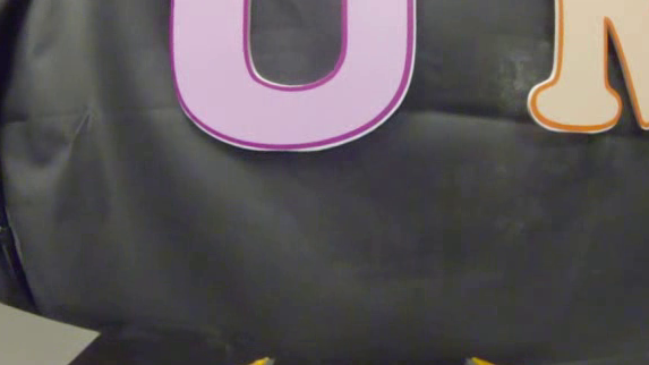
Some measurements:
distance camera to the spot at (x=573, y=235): 323mm
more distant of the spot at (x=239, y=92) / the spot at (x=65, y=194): the spot at (x=65, y=194)
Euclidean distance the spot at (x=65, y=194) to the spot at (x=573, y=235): 652mm
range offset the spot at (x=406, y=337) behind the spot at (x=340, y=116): 57mm
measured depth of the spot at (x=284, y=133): 362mm
